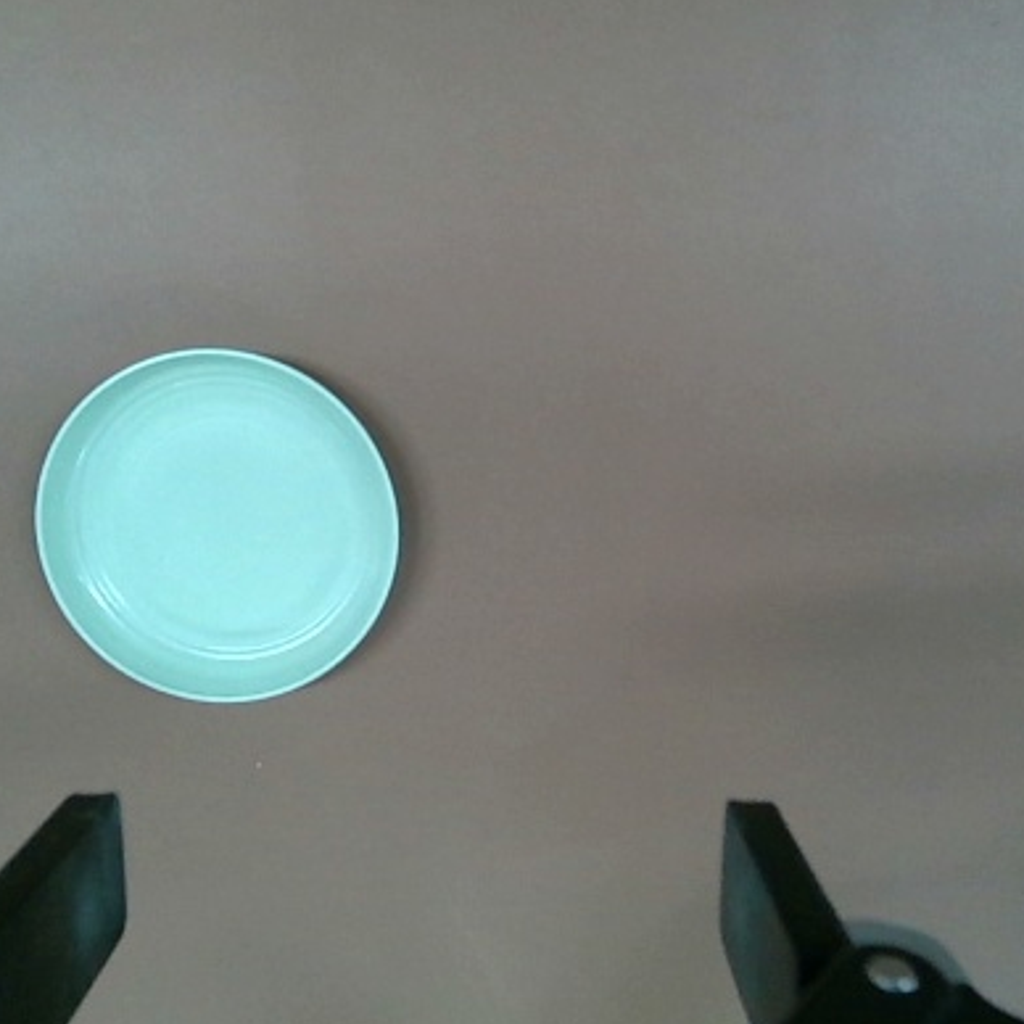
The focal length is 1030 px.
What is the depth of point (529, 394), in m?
0.572
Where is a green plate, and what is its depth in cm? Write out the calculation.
Position in the image: (220, 526)
Edges: (35, 526), (399, 526)
Size in the image = 399 - 35 = 364 px
Real size ≈ 20.0 cm
Depth = focal length * real size / size in the image = 1030 * 20.0 / 364 = 56.6 cm
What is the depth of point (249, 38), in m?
0.538
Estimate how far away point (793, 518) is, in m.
0.584
